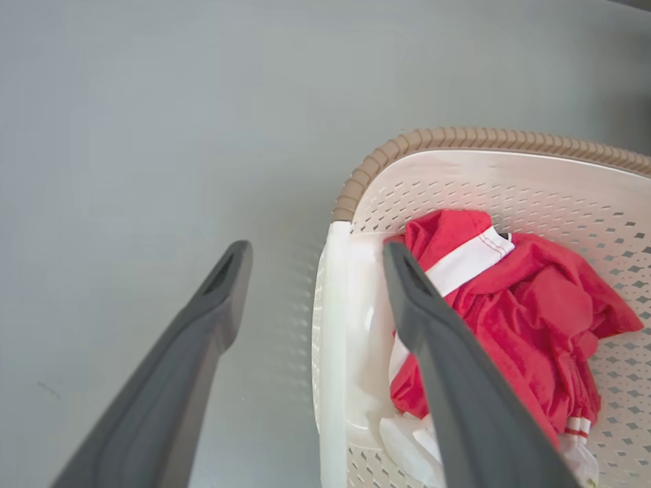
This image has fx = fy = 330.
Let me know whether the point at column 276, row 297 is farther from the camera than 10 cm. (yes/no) Yes
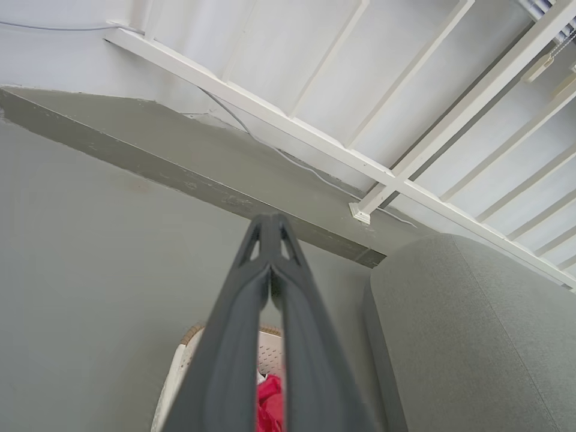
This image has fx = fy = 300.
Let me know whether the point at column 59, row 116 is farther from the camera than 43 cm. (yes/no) Yes
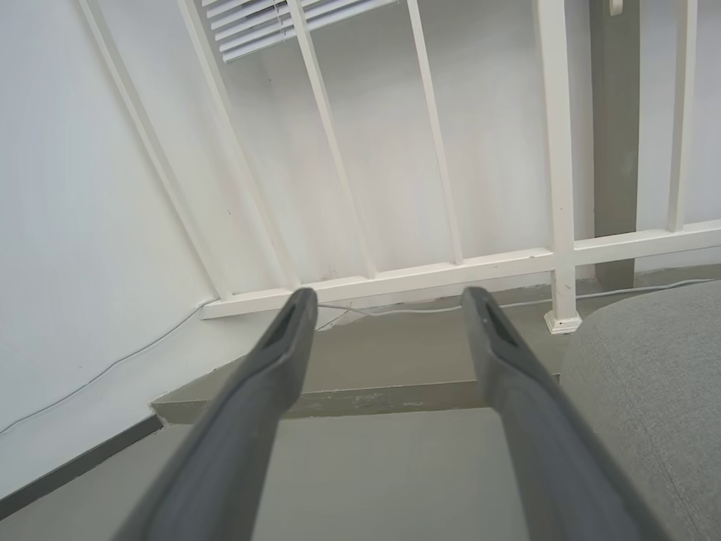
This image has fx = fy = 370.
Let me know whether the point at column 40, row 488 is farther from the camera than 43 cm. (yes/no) Yes
